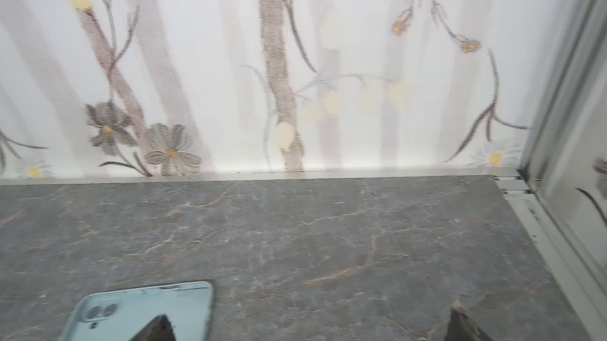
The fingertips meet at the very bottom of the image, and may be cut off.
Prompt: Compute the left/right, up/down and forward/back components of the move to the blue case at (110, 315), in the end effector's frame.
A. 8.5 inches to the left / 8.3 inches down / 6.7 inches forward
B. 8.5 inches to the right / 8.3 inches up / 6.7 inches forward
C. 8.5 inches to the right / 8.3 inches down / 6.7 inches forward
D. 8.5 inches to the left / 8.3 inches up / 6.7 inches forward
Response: A

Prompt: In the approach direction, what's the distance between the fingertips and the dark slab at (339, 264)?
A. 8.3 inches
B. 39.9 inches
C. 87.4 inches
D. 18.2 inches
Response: A

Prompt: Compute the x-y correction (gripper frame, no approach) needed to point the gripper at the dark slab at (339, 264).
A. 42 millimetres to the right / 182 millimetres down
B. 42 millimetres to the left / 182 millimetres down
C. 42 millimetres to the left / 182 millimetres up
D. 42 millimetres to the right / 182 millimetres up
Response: A

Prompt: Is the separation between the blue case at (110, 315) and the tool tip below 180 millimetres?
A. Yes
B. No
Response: B

